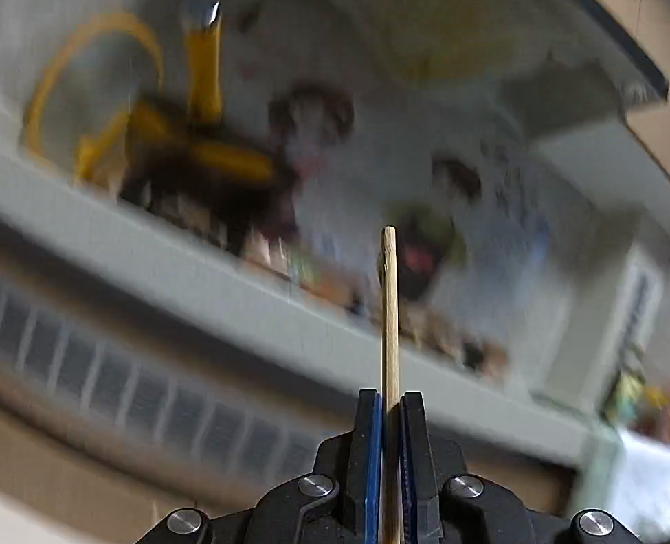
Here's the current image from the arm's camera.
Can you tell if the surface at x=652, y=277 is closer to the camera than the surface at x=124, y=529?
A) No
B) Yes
A

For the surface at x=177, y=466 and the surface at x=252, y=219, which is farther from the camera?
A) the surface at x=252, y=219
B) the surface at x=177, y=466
A

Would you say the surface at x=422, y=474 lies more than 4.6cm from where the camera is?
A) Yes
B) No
A

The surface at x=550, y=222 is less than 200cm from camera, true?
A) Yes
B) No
A

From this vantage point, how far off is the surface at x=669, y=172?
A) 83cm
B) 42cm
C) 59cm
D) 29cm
A

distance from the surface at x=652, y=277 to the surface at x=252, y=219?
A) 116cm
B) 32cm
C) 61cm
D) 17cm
A

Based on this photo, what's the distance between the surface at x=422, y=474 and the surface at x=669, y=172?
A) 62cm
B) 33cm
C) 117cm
C

